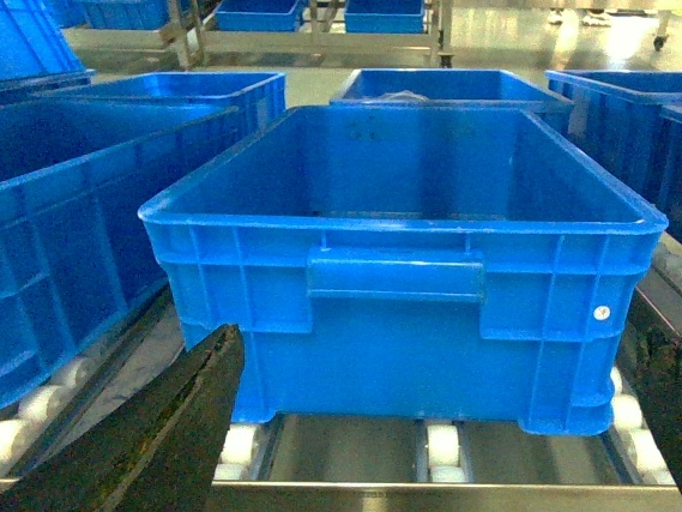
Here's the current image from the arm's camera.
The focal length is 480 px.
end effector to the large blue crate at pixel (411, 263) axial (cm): 14.9
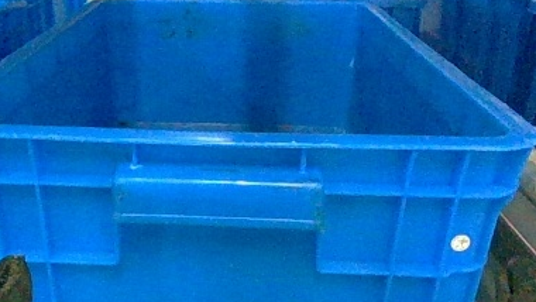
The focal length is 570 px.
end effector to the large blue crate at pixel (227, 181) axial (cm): 15.0
